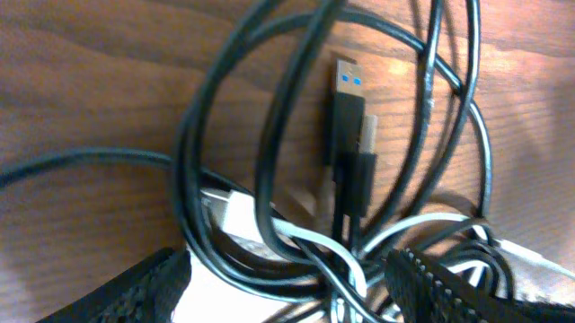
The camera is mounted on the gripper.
measured depth of the spot at pixel (48, 54) (m) ... 0.078
the spot at pixel (422, 172)-to-spot at pixel (510, 193) depth gap (m) ... 0.030
the spot at pixel (198, 109) depth (m) ... 0.091
estimated depth of the spot at pixel (103, 93) (m) ... 0.084
spatial distance the spot at pixel (48, 54) to the spot at pixel (198, 109) (m) ... 0.041
camera depth of the spot at pixel (30, 223) (m) ... 0.081
